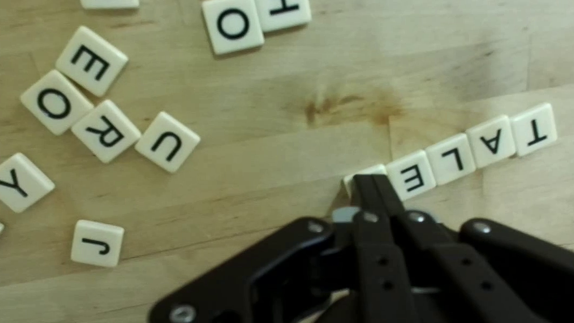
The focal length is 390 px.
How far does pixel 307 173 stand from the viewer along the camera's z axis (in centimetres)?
17.0

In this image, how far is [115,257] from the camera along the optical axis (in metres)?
0.172

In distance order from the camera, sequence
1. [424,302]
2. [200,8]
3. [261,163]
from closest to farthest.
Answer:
[424,302] < [200,8] < [261,163]

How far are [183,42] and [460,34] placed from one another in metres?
0.108

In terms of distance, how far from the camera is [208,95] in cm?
15.5

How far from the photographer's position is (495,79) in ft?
0.534

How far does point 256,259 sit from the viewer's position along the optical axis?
10.5 centimetres

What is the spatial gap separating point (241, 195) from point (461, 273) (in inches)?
3.96

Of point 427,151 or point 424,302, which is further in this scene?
point 427,151

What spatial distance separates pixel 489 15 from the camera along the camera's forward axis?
0.504ft

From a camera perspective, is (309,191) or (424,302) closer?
(424,302)

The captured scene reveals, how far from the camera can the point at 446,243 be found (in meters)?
0.105

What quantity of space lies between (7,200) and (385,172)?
154 millimetres

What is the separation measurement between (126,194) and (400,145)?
0.386 ft

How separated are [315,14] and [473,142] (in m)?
0.087

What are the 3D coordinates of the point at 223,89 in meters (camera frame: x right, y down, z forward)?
(-0.025, -0.028, 0.155)

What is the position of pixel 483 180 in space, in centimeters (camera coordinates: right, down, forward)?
(9.0, 0.9, 17.9)

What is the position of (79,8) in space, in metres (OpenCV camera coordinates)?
(-0.073, -0.054, 0.141)

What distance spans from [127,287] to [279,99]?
4.33 inches

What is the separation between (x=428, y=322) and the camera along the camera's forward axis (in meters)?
0.084

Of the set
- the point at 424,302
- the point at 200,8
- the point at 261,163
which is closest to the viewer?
the point at 424,302

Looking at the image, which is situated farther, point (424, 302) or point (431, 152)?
point (431, 152)

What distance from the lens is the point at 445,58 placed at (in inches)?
6.22
